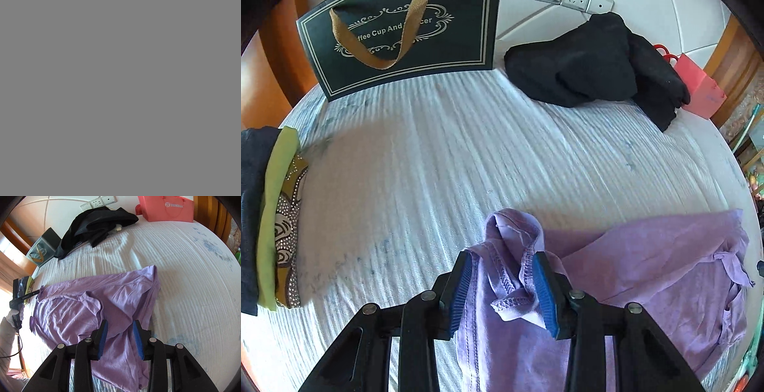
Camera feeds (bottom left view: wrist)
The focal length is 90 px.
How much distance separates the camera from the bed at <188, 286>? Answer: 17.2 cm
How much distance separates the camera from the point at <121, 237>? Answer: 30.1 cm
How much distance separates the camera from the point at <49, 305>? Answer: 27.6 cm
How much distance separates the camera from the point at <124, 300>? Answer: 18.2 cm
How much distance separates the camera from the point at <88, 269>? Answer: 28.0 cm
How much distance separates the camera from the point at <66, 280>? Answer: 29.2 cm
